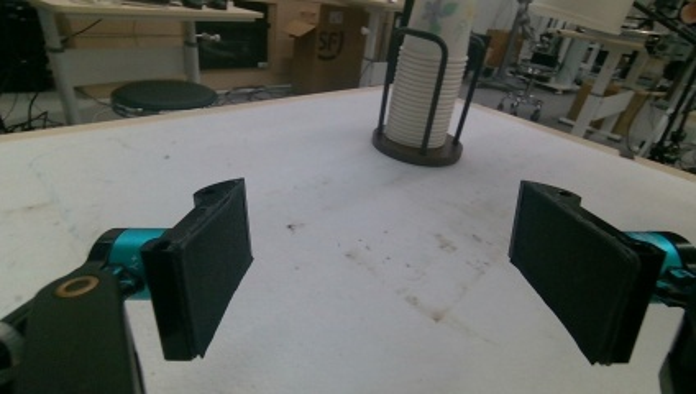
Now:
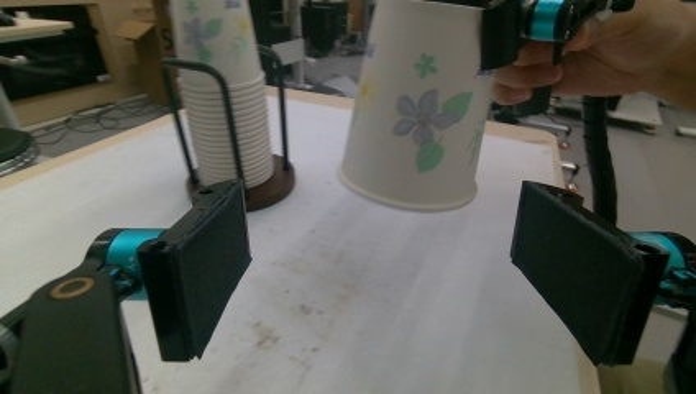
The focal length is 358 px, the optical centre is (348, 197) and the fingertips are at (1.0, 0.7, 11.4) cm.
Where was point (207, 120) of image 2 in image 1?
[417, 83]
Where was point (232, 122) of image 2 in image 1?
[439, 88]
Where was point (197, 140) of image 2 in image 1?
[401, 98]
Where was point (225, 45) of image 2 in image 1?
[453, 24]
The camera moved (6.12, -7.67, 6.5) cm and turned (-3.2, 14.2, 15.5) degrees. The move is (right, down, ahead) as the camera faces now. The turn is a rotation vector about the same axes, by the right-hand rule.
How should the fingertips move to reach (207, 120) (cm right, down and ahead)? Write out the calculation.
Match in image 1: (417, 83)
Lens distortion: small
Without the rotation = (417, 83) rotated by (3.2, -14.2, -15.5) degrees = (293, 59)
Disparity in x = 293 - 207 = 86 px
Pixels from centre = 293 - 348 = -55 px
Depth = (focal length * move right - pixels from centre * move ahead) / disparity = (358 * 6.12 - (-55) * 6.5) / 86 = (2190.96 - (-357.5)) / 86 = 2548.46 / 86 = 29.6 cm
Right of the camera = (x - centre x) * depth / focal length = (207 - 348) * 29.6 / 358 = -11.7 cm
Down from the camera = (y - centre y) * depth / focal length = (120 - 197) * 29.6 / 358 = -6.4 cm
Offset = (right, down, depth) - fingertips = (-11.7, -6.4, 29.6) - (1.0, 0.7, 11.4) = (-12.7, -7.1, 18.2) cm
Between the fingers? no
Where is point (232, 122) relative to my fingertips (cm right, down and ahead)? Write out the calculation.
Match in image 1: (439, 88)
Lens distortion: small
Without the rotation = (439, 88) rotated by (3.2, -14.2, -15.5) degrees = (316, 60)
Disparity in x = 316 - 232 = 84 px
Pixels from centre = 316 - 348 = -32 px
Depth = (focal length * move right - pixels from centre * move ahead) / disparity = (358 * 6.12 - (-32) * 6.5) / 84 = (2190.96 - (-208)) / 84 = 2398.96 / 84 = 28.6 cm
Right of the camera = (x - centre x) * depth / focal length = (232 - 348) * 28.6 / 358 = -9.3 cm
Down from the camera = (y - centre y) * depth / focal length = (122 - 197) * 28.6 / 358 = -6.0 cm
Offset = (right, down, depth) - fingertips = (-9.3, -6.0, 28.6) - (1.0, 0.7, 11.4) = (-10.3, -6.7, 17.2) cm
Between the fingers? no
